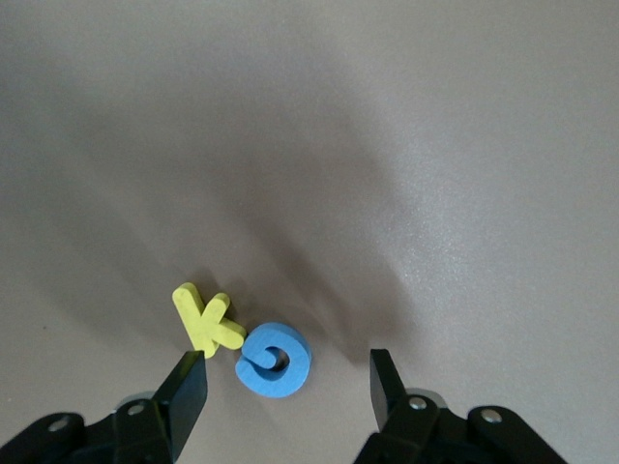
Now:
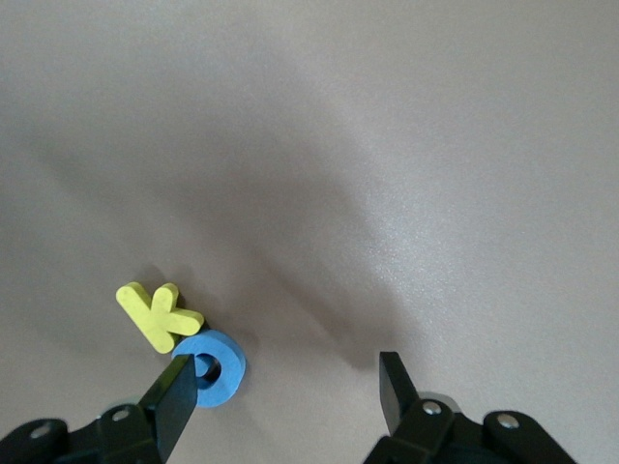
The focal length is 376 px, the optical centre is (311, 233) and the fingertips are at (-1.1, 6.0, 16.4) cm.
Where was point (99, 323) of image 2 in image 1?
[151, 318]
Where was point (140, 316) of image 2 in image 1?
[190, 319]
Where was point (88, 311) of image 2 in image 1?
[142, 305]
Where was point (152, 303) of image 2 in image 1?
[204, 310]
